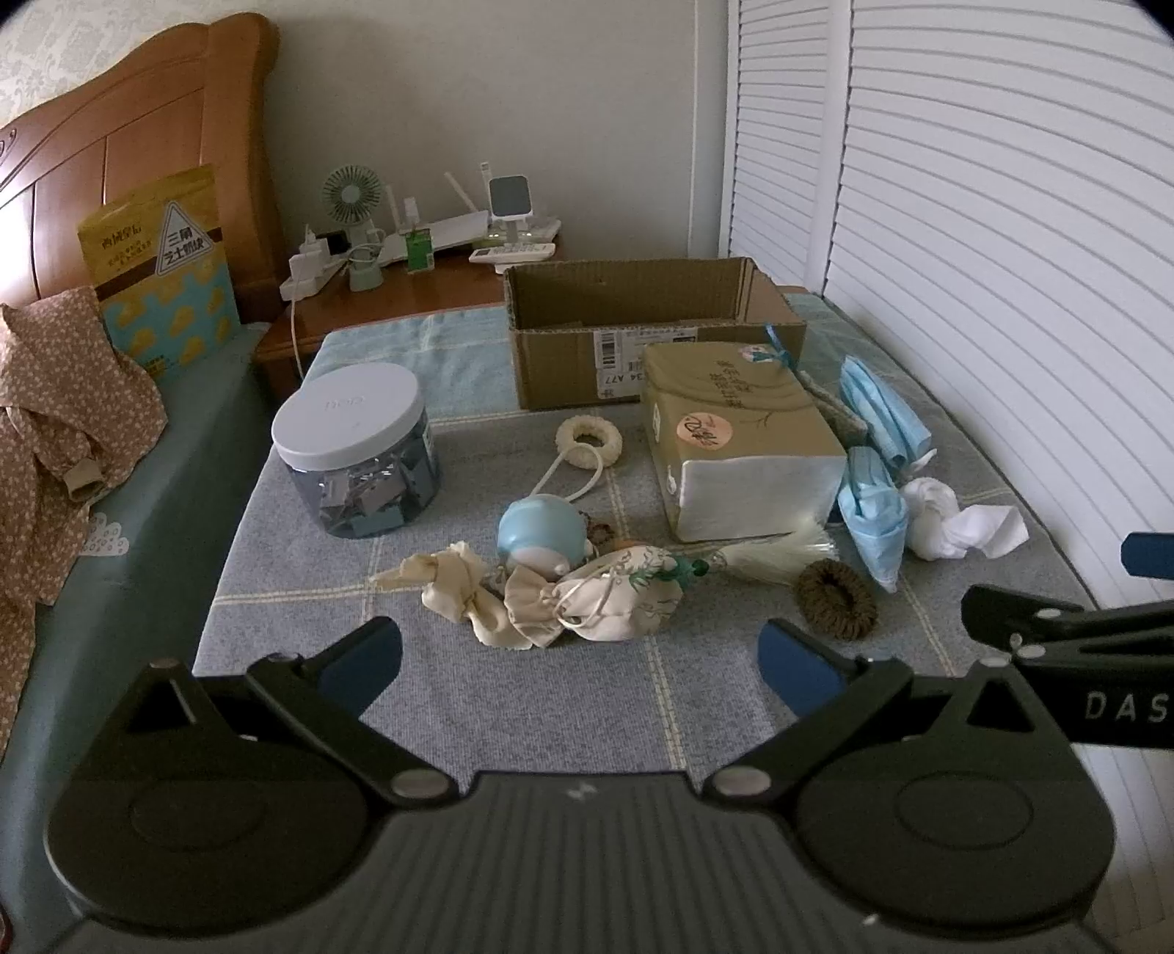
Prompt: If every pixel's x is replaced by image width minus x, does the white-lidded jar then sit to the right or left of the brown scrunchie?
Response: right

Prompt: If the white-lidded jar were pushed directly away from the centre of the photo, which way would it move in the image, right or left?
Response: left

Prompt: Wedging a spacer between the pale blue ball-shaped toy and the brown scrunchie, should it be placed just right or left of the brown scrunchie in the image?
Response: left

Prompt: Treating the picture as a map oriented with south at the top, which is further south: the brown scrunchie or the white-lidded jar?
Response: the white-lidded jar

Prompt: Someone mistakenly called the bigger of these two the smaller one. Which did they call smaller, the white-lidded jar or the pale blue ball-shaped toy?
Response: the white-lidded jar

